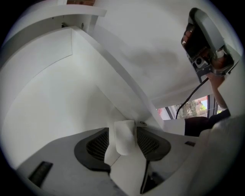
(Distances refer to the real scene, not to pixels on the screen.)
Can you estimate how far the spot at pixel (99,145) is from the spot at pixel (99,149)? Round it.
1 cm.

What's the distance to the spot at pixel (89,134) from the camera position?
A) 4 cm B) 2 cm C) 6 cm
C

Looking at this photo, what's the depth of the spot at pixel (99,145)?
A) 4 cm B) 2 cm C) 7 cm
C

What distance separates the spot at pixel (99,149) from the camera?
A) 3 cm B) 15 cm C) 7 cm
C

